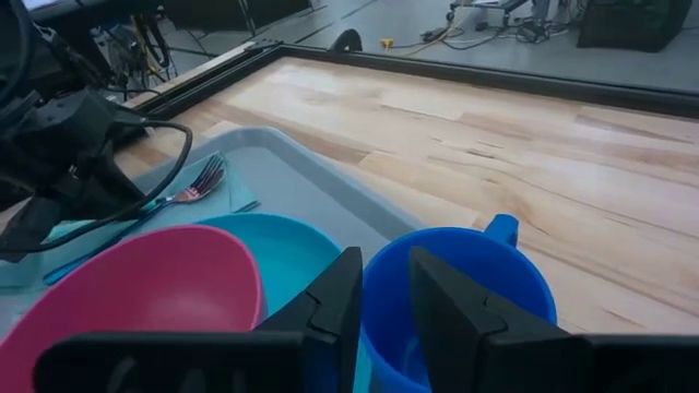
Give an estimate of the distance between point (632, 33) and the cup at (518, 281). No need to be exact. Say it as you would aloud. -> Two hundred ninety-four centimetres
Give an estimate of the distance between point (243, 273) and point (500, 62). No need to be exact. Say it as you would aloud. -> Two hundred seventy-eight centimetres
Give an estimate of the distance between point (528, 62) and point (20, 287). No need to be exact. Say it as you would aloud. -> Two hundred eighty-three centimetres
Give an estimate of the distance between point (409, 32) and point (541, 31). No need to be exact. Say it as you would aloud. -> One hundred thirteen centimetres
